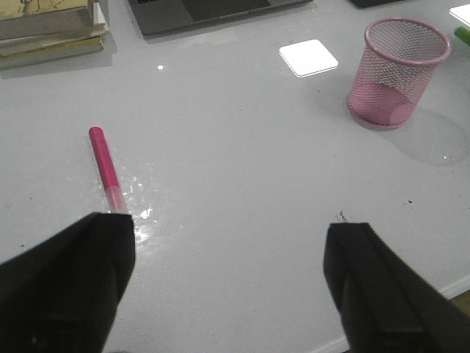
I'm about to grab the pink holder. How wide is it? 78 mm
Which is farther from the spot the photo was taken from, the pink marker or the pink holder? The pink holder
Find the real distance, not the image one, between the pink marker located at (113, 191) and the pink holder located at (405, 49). 373 mm
